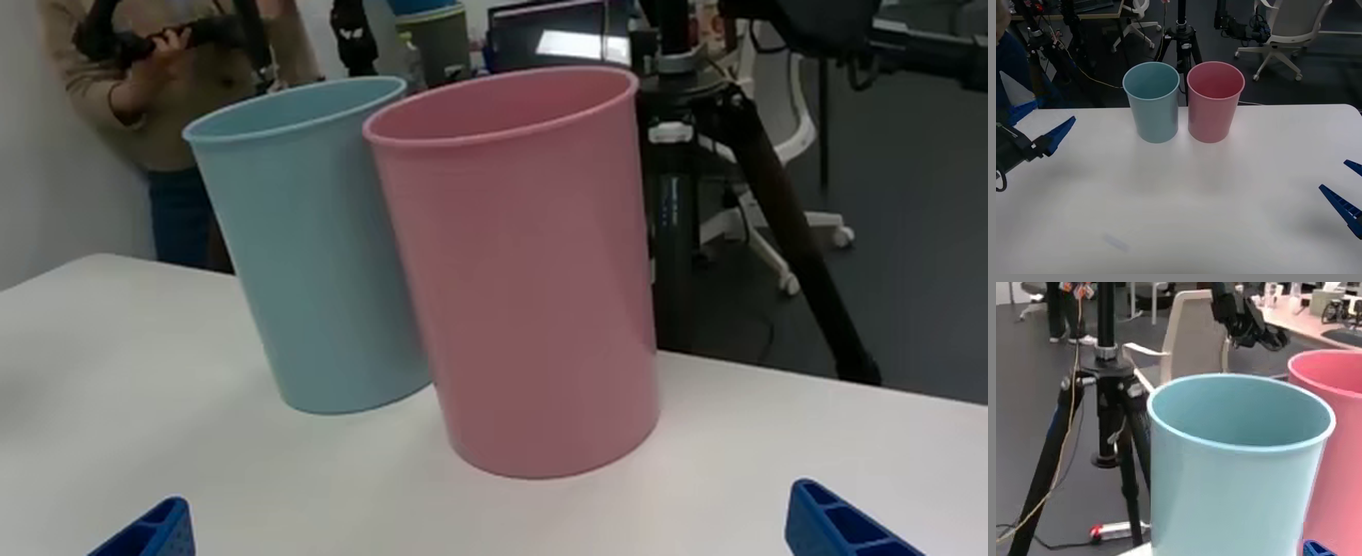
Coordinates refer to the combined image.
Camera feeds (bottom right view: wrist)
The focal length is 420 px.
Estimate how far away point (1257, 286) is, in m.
7.187
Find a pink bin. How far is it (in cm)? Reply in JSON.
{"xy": [1361, 454], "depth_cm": 42.7}
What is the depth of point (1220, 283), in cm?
66.6
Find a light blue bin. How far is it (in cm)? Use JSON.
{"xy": [1236, 505], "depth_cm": 33.3}
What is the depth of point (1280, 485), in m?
0.327
